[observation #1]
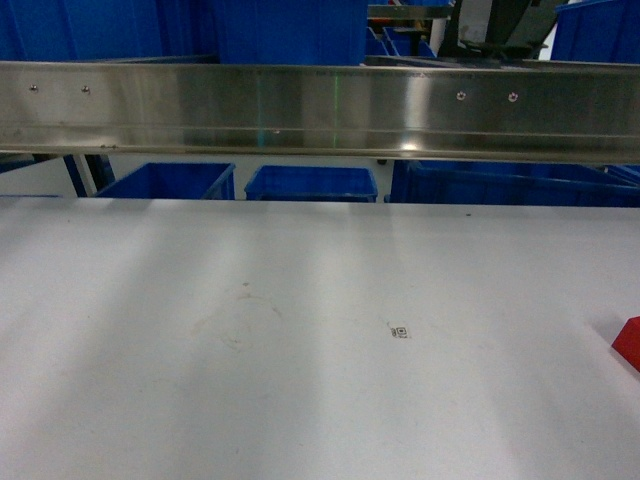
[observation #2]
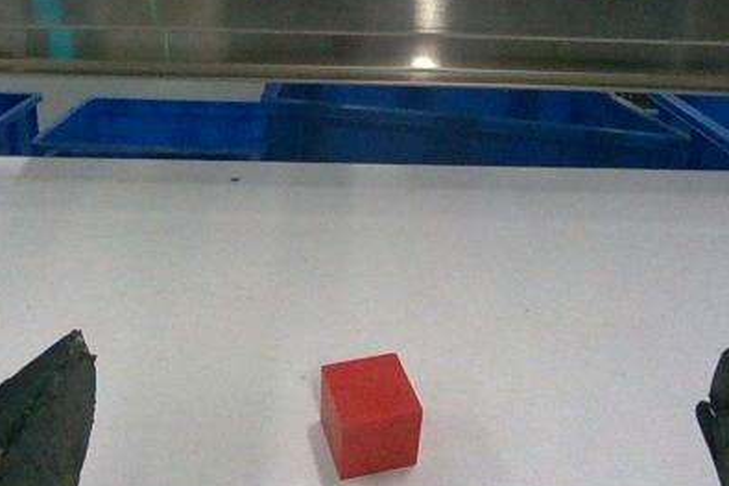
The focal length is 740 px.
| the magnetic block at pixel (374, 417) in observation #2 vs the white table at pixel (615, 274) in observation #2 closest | the magnetic block |
